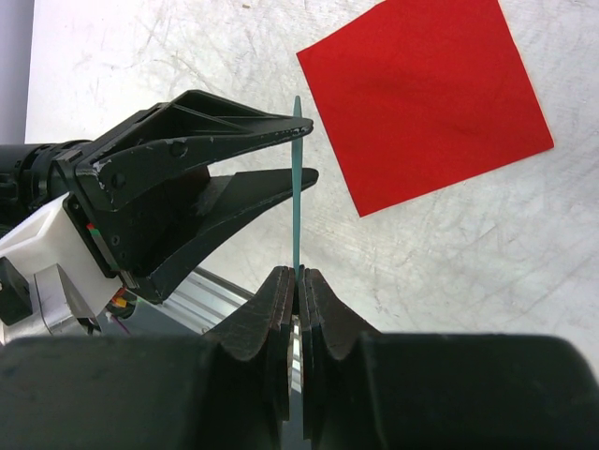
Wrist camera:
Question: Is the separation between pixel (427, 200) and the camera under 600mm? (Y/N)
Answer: Y.

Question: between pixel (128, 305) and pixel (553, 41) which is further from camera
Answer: Pixel (128, 305).

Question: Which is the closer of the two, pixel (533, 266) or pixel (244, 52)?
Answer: Pixel (533, 266).

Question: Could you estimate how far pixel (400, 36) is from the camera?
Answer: 379mm.

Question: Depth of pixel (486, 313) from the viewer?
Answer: 389mm.

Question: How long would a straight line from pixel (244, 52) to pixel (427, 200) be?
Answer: 281mm.

